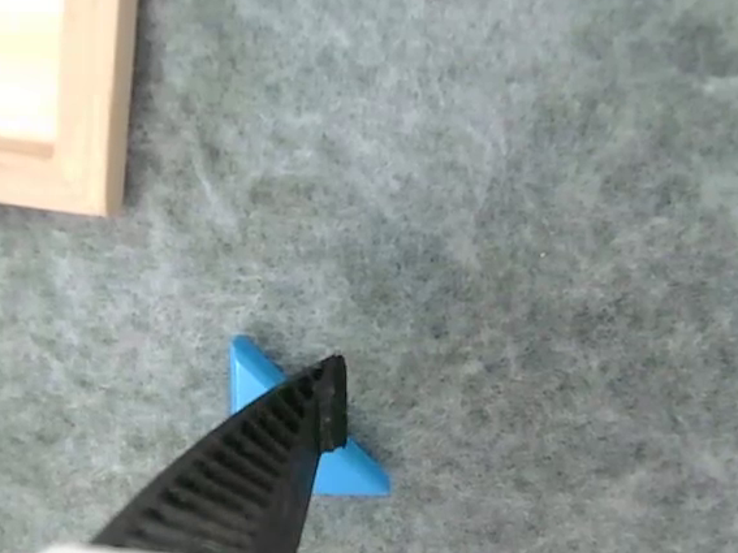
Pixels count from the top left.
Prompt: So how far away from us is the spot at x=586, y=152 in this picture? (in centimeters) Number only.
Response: 13.2

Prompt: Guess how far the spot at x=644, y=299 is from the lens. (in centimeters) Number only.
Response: 13.9

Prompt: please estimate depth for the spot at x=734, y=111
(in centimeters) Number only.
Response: 13.1

